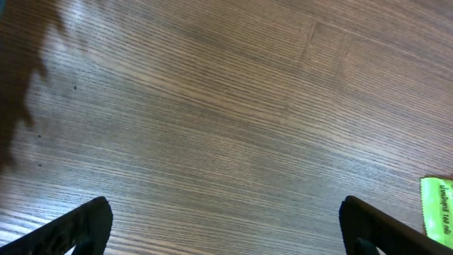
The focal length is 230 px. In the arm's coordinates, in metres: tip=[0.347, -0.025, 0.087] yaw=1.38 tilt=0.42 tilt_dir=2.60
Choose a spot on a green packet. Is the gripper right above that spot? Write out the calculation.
Green packet: pixel (436, 186)
Where the gripper would land: (207, 160)
Error right in the picture ~ 0.225 m
Error up in the picture ~ -0.031 m
Picture right, in the arm's axes = (cos(yaw), sin(yaw)) = (cos(1.38), sin(1.38)) = (0.190, 0.982)
Picture up, in the arm's axes = (-sin(yaw), cos(yaw)) = (-0.982, 0.190)
Move = error right * picture right + error up * picture up = 0.225 * (0.190, 0.982) + (-0.031) * (-0.982, 0.190) = (0.073, 0.215) m
New position = tip + move = (0.347, -0.025) + (0.073, 0.215) = (0.420, 0.190) m
Distance to move = sqrt(0.073**2 + 0.215**2) = 0.227 m
Lined up (within 0.02 m)? 0.227 >= 0.02, so no
